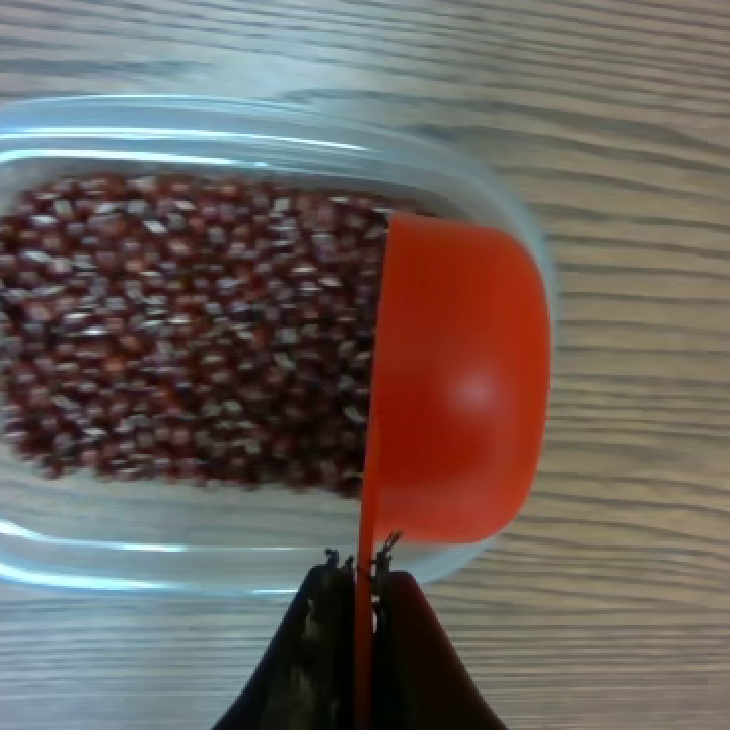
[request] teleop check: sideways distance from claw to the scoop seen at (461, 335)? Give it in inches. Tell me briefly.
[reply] From here, 0.5 in right.
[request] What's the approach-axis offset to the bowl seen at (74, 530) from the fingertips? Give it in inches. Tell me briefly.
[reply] 4.7 in from the fingertips.
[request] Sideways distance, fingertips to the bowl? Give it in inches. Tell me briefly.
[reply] Roughly 4.4 in left for the bowl.
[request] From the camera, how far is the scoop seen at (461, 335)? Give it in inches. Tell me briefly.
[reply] Close to 4.0 in.
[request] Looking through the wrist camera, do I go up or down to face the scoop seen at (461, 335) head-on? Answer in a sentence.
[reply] Head up to aim at the scoop seen at (461, 335).
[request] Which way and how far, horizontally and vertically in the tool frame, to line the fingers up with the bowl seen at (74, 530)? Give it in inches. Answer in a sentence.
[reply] Aligning the claw with the bowl seen at (74, 530) in gripper coordinates takes 4.4 in left and 3.3 in down.
